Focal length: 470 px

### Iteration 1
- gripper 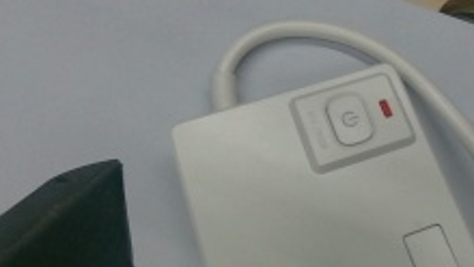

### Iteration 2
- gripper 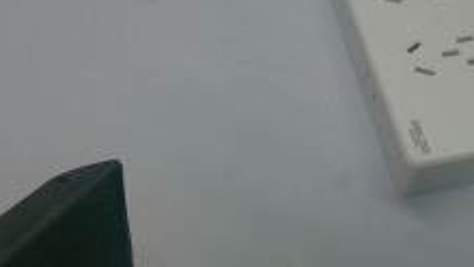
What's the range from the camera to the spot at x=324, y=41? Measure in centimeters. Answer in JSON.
{"value_cm": 23.7}
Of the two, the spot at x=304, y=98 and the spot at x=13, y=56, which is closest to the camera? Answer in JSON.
{"value": "spot at x=304, y=98"}
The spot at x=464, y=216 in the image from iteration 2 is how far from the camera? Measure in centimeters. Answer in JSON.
{"value_cm": 17.4}
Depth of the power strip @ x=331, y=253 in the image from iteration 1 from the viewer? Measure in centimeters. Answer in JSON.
{"value_cm": 14.4}
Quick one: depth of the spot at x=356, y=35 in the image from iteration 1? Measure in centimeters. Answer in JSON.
{"value_cm": 18.8}
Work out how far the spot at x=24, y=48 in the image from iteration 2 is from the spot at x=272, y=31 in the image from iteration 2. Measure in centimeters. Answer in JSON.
{"value_cm": 12.9}
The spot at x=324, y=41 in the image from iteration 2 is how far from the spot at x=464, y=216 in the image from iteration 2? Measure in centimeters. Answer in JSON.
{"value_cm": 11.1}
